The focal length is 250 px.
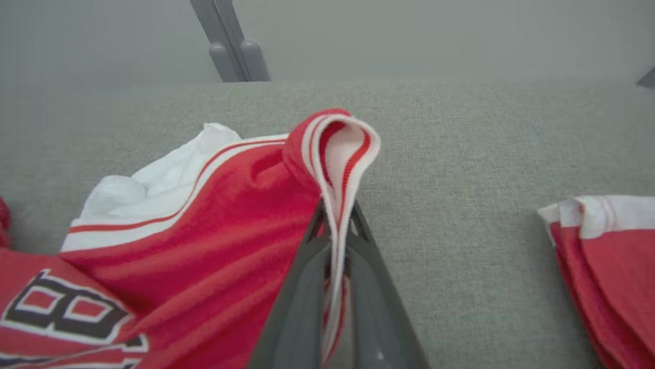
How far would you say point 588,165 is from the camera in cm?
18.5

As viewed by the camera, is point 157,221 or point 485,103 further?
point 485,103

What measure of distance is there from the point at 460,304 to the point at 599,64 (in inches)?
29.81

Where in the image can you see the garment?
(220, 214)

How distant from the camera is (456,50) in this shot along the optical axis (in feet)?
1.719

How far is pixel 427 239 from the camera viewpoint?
158 mm

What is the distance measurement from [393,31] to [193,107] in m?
0.424

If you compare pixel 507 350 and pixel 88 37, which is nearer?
pixel 507 350

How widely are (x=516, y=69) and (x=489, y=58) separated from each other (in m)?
0.075

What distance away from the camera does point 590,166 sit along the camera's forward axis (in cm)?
18.4

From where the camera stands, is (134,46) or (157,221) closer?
(157,221)

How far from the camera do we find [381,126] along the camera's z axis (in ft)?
0.699

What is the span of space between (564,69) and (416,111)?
599mm

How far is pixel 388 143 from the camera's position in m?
0.202

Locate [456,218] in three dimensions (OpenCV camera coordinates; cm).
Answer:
(8.5, 2.2, 16.5)

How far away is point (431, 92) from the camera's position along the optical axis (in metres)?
0.238

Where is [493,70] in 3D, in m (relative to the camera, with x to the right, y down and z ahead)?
(0.373, -0.254, 0.551)

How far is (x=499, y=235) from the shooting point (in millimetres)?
158
